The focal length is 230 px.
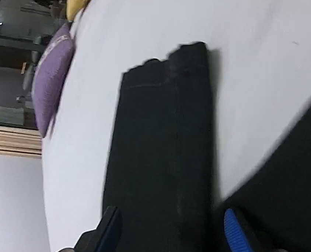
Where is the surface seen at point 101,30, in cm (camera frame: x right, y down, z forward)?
(-12.4, -22.1, 48.1)

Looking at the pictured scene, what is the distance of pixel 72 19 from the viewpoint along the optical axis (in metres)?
1.012

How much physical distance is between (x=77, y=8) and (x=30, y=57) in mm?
2104

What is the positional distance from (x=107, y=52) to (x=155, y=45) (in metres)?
0.185

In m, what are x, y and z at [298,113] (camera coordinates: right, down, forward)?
(0.071, -0.008, 0.098)

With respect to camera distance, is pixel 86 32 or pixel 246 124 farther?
pixel 86 32

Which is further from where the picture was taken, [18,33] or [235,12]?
[18,33]

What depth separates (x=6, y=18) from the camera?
6.890 feet

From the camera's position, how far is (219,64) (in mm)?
153

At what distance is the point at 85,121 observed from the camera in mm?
422

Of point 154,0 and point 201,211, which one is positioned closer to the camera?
point 201,211

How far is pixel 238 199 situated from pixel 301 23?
109 mm

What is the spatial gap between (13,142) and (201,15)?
2584 mm

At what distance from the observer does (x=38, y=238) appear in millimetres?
1455

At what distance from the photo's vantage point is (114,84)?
32.0cm

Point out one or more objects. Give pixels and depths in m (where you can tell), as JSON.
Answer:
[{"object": "purple pillow", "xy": [51, 80], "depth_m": 0.812}, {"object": "pant legs", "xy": [160, 154]}]

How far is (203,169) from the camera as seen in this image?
14.2 centimetres

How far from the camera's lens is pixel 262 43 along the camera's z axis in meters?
0.123
